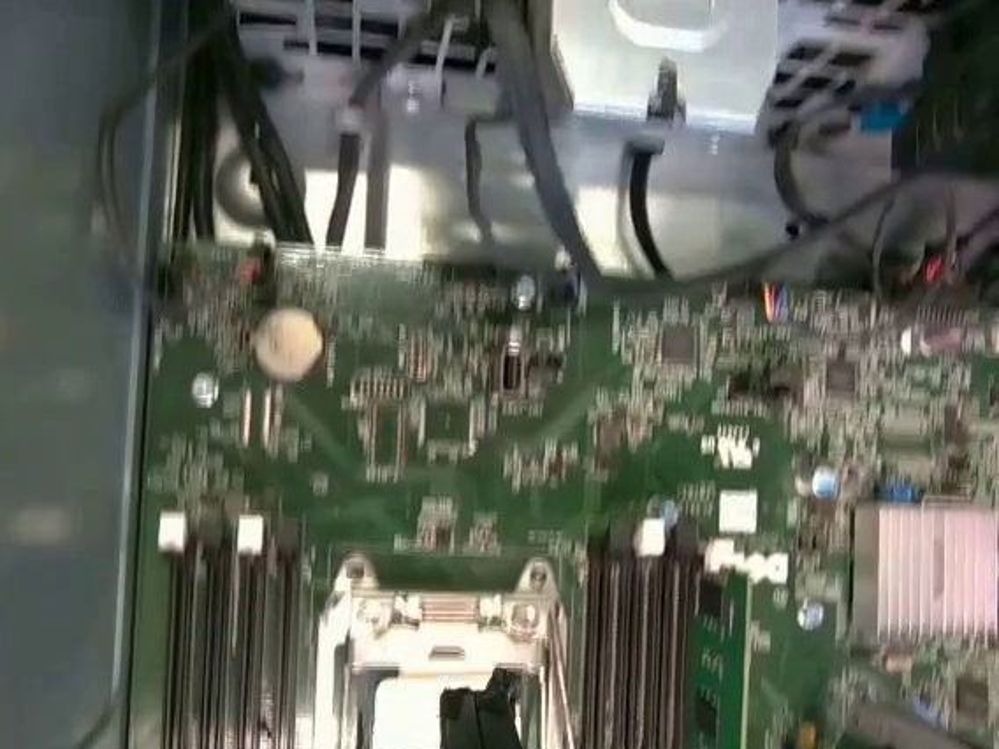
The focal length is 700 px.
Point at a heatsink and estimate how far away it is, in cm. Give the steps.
Pixel: (926, 558)
Endpoints: (925, 505), (925, 640)
Apparent size = 640 - 505 = 135 px
Actual size ≈ 4.4 cm
Depth = focal length * actual size / apparent size = 700 * 4.4 / 135 = 22.8 cm
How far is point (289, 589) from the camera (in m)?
0.20
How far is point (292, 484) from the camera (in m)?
0.21
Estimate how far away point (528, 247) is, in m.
0.23
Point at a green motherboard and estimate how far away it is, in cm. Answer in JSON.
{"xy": [707, 510], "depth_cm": 22.4}
